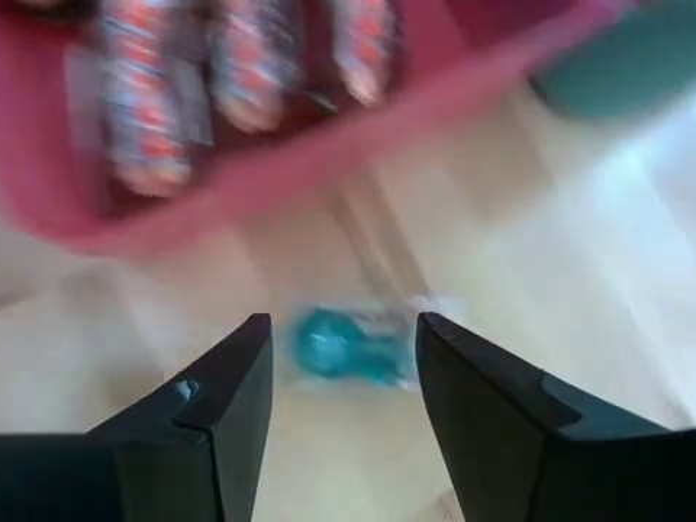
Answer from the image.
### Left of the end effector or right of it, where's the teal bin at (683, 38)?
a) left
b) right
b

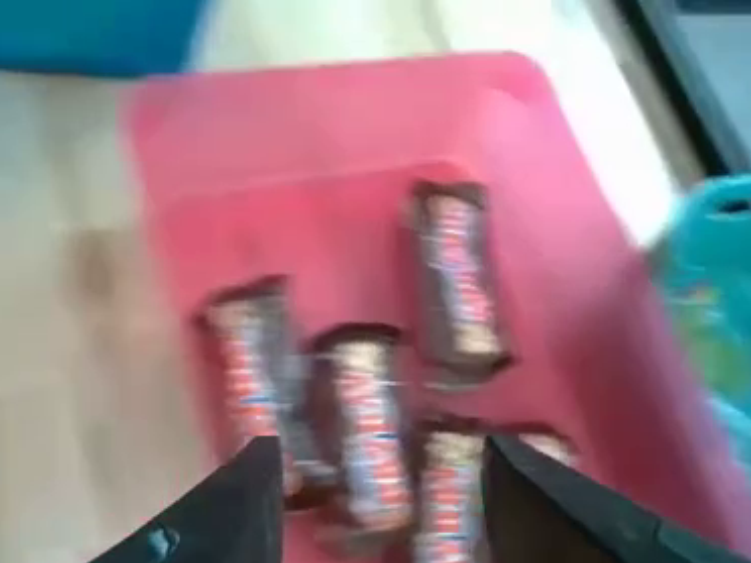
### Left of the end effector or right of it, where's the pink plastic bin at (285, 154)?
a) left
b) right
a

